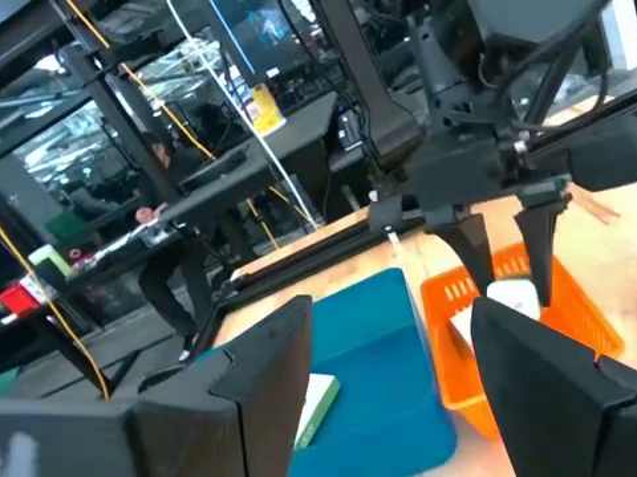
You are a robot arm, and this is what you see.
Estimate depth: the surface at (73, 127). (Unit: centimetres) roughly 322.1 centimetres
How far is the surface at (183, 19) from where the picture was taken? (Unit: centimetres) roughly 86.7 centimetres
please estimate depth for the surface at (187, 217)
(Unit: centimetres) roughly 102.8 centimetres
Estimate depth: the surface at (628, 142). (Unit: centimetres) roughly 22.6 centimetres
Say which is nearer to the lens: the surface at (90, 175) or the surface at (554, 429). the surface at (554, 429)
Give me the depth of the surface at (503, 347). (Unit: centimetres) roughly 8.4 centimetres
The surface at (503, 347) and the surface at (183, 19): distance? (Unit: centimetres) roughly 95.6 centimetres
